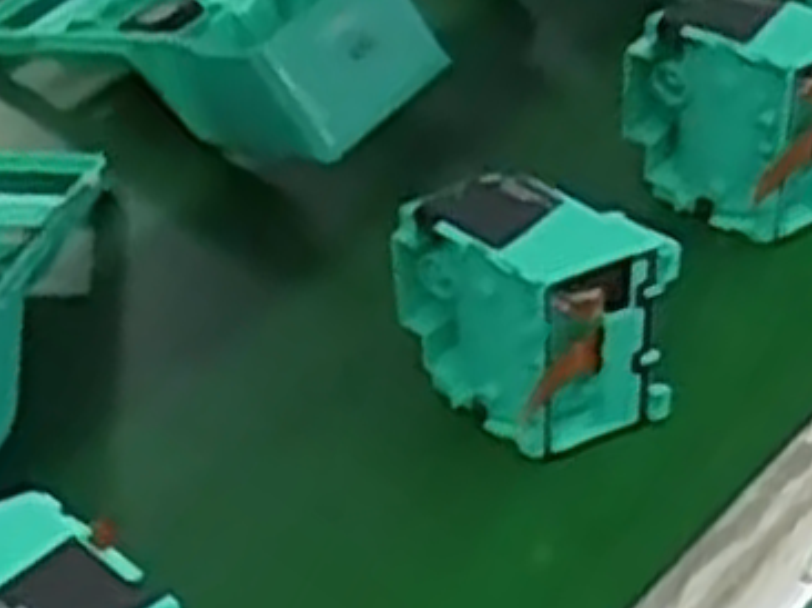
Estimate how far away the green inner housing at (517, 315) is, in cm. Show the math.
Edge pixels: (391, 272), (679, 272)
Real size ≈ 8.8 cm
Size in the image = 679 − 391 = 288 px
Focal length ≈ 1700 px
Distance = focal length × real size ÷ size in the image = 1700 × 8.8 ÷ 288 = 51.9 cm
